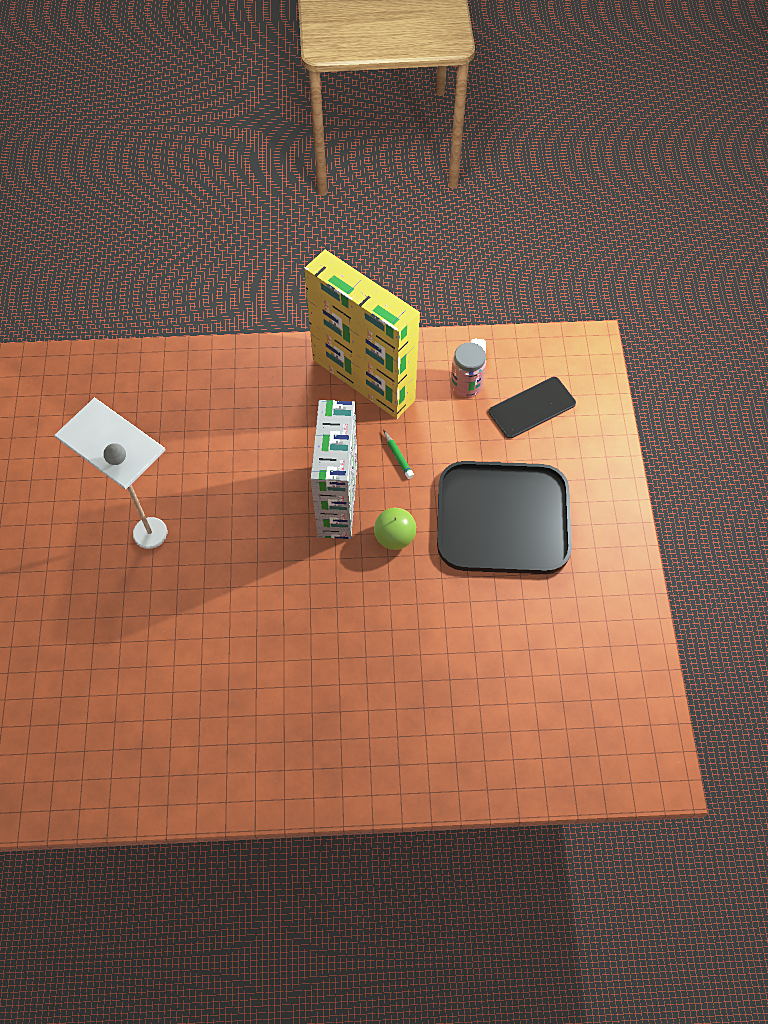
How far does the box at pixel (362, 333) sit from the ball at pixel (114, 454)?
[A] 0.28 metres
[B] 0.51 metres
[B] 0.51 metres
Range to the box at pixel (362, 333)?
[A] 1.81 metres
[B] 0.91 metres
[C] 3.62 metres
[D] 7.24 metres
[A] 1.81 metres
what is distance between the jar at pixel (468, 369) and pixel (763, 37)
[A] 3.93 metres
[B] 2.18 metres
[B] 2.18 metres
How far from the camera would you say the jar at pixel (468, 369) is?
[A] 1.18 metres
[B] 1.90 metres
[B] 1.90 metres
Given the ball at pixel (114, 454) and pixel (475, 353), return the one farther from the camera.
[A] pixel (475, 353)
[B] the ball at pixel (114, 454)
[A] pixel (475, 353)
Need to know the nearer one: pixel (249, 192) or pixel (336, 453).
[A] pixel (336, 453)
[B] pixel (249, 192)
[A] pixel (336, 453)
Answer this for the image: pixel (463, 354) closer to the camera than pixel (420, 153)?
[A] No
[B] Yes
[B] Yes
